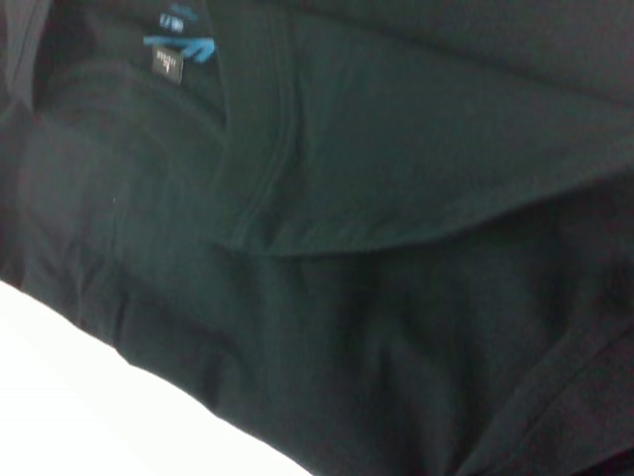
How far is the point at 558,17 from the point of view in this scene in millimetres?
203

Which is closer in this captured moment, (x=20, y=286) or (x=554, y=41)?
(x=554, y=41)

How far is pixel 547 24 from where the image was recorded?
0.20 meters

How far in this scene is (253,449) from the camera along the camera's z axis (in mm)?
247

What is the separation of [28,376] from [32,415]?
2.1cm

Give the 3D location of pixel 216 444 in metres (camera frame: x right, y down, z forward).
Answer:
(-0.045, 0.087, 0.257)

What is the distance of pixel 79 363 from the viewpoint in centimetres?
31.0

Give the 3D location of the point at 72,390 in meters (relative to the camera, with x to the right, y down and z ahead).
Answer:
(-0.128, 0.077, 0.310)

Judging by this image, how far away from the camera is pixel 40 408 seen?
12.69 inches

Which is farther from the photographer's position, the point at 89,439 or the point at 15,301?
the point at 15,301

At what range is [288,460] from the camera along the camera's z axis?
24.0 cm

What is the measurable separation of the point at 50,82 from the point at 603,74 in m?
0.29

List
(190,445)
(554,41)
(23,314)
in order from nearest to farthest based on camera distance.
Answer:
1. (554,41)
2. (190,445)
3. (23,314)

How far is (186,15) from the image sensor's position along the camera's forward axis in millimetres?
296

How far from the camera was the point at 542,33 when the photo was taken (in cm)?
20.6

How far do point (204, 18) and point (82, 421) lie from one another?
0.680ft

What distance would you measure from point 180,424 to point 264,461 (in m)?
0.05
